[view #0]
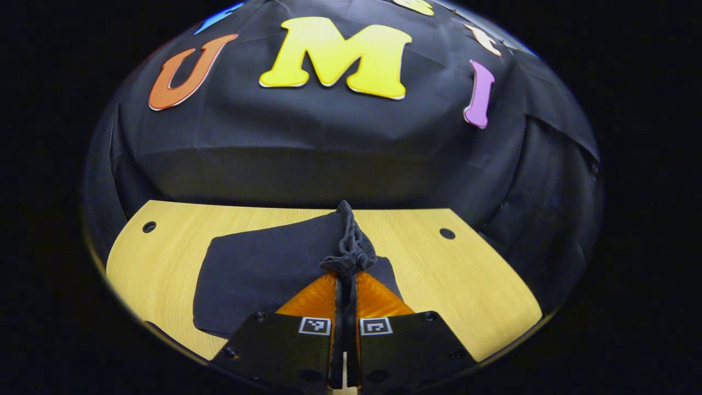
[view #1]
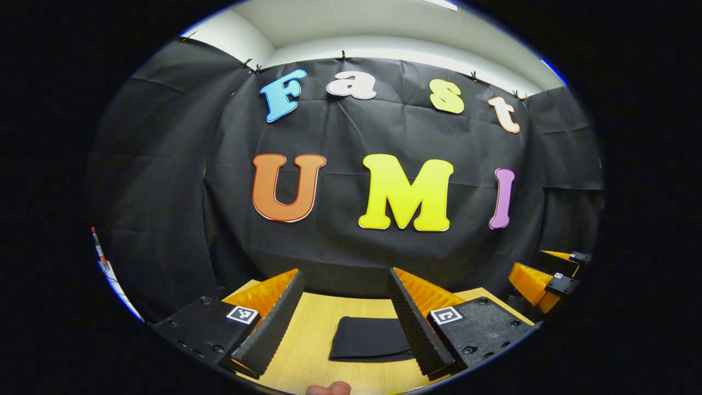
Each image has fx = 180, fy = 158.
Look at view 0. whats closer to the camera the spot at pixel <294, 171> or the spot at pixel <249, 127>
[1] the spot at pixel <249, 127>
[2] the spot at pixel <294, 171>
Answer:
1
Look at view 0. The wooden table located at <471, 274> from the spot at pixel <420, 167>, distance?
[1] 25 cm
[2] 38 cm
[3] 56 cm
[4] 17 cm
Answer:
2
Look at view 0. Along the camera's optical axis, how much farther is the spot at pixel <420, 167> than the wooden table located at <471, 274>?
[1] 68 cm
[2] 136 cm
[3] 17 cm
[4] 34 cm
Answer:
3
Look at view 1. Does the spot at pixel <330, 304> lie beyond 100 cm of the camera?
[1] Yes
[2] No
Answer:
2
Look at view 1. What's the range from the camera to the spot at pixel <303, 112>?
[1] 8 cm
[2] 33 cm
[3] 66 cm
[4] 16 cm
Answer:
3
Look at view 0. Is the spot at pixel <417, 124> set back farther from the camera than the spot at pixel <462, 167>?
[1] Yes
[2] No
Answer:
2
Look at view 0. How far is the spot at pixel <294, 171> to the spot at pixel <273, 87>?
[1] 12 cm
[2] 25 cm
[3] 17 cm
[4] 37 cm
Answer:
2
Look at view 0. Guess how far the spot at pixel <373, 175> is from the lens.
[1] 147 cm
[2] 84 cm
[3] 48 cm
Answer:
3
